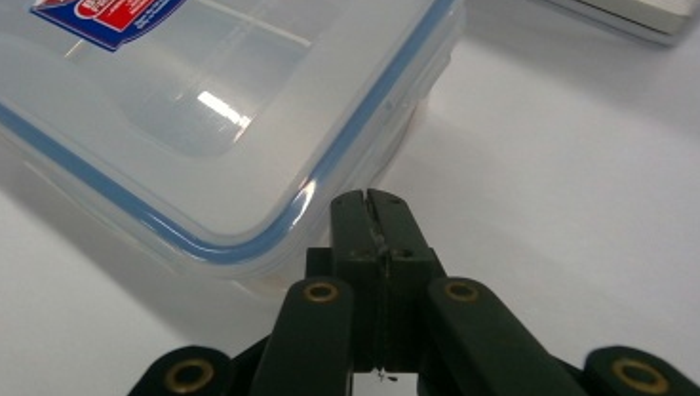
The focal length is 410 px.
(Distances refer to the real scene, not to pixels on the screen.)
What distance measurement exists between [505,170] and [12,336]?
213 mm

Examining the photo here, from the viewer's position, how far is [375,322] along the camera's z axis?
0.262 ft

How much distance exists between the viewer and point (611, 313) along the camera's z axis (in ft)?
0.490

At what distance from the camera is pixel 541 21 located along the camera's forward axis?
20.3 cm

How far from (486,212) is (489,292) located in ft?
0.328

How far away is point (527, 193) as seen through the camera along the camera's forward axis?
170mm

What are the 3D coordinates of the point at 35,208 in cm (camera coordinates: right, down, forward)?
(-14.6, 0.5, 18.2)

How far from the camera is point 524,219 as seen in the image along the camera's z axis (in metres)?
0.166

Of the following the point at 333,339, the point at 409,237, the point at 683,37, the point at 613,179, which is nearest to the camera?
the point at 333,339

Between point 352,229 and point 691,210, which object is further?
point 691,210

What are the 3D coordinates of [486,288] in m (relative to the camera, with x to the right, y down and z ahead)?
(0.024, 0.016, 0.074)

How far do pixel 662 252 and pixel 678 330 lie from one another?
1.09 inches

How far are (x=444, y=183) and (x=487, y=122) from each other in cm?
3.6

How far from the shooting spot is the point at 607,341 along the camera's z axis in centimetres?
14.6

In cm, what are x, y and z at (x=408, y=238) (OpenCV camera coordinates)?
(1.2, 0.9, 8.7)

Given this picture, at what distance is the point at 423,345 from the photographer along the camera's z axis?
7.8 centimetres

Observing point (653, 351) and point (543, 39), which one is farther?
point (543, 39)

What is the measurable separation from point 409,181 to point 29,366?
16.9 centimetres

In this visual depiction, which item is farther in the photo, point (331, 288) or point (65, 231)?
point (65, 231)

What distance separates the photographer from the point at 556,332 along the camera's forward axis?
148 millimetres

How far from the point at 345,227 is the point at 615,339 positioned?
0.115 m

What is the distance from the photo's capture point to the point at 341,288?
0.242 ft

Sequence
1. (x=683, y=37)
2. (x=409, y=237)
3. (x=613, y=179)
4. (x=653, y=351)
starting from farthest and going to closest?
(x=683, y=37) → (x=613, y=179) → (x=653, y=351) → (x=409, y=237)
